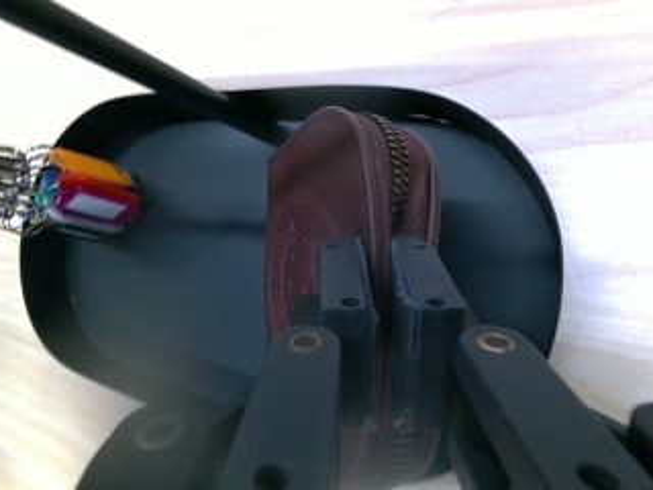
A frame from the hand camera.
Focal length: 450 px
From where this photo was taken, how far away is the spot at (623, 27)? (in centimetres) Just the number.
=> 16.4
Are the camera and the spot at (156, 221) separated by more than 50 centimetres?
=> No
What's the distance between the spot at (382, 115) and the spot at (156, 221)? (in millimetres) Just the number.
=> 147
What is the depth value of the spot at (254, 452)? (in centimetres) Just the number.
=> 5.1
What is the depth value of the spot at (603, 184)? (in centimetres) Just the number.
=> 16.1
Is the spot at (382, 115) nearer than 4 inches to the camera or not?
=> No
